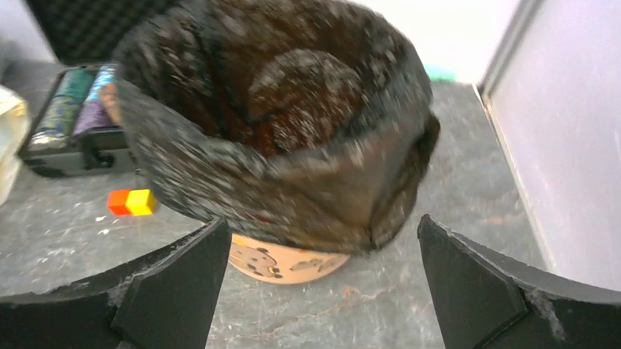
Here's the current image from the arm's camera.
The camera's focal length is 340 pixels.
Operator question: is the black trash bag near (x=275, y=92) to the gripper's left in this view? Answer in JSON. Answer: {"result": true}
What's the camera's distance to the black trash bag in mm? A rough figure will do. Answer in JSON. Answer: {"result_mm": 400}
